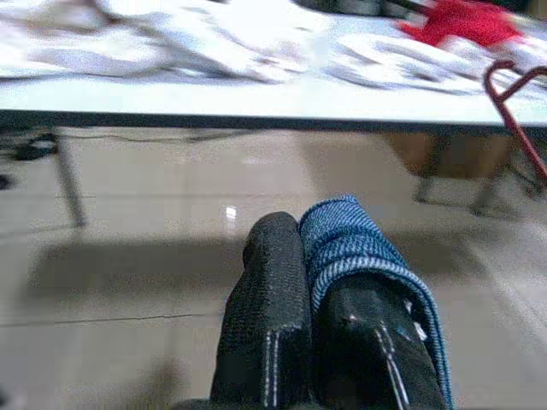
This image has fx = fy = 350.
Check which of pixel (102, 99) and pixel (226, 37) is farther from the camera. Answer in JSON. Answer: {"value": "pixel (226, 37)"}
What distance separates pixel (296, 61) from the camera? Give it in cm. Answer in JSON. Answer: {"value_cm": 49.9}
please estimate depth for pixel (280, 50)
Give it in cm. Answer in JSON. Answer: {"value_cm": 45.8}
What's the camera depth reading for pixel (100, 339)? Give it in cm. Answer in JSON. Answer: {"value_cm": 87.2}
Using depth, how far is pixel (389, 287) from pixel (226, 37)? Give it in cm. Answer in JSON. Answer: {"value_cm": 41.7}
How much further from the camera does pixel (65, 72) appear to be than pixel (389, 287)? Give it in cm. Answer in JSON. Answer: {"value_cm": 31.7}
